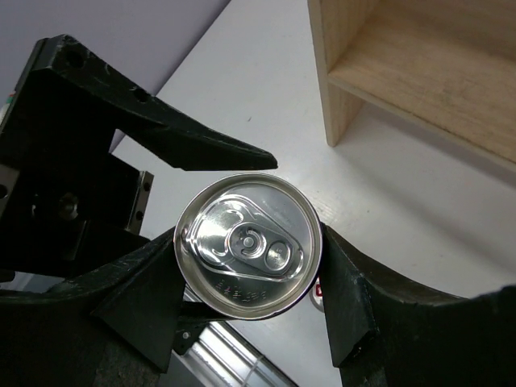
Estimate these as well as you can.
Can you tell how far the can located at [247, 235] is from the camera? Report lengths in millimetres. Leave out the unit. 116
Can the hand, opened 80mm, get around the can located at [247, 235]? yes
